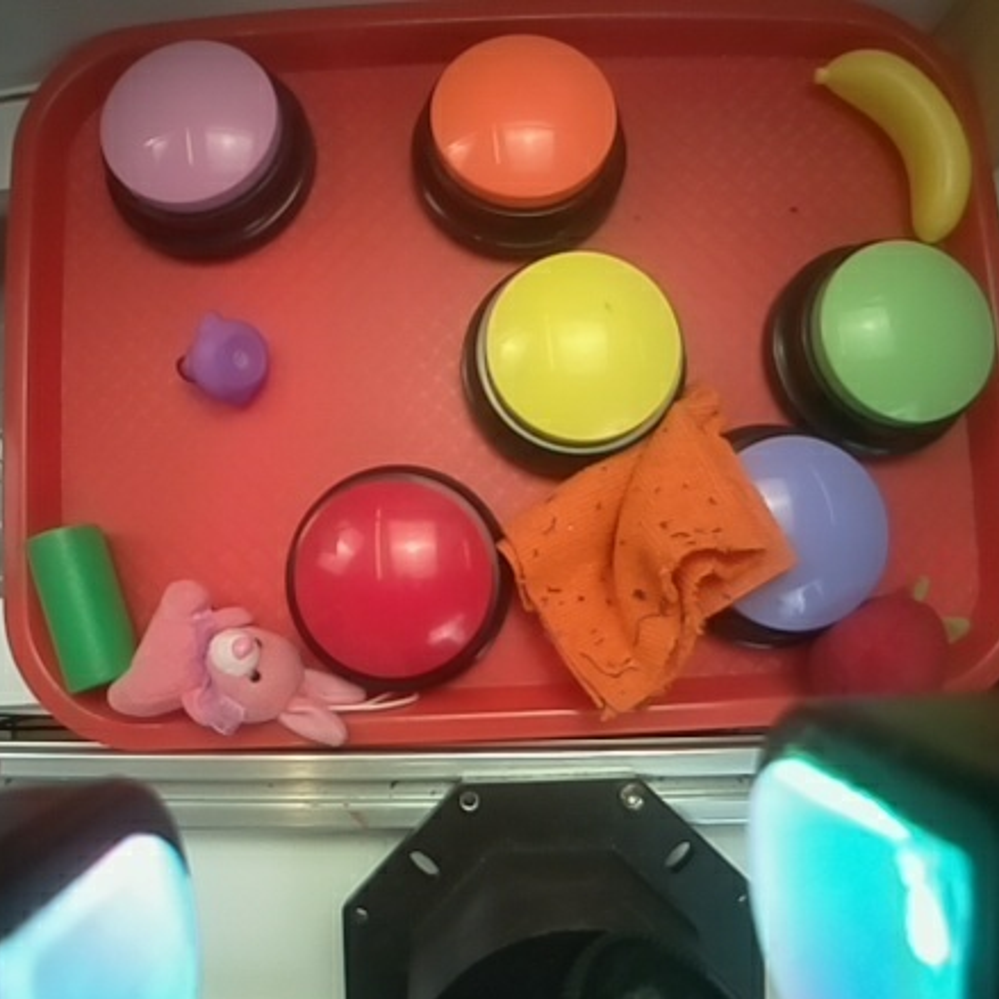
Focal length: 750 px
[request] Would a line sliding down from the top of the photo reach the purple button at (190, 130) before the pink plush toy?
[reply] yes
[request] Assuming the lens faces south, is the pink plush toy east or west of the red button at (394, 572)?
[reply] east
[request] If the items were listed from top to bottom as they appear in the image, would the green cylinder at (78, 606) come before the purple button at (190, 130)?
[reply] no
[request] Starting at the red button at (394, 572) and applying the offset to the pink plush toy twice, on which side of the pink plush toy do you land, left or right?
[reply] left
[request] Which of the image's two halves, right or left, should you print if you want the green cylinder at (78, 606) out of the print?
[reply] right
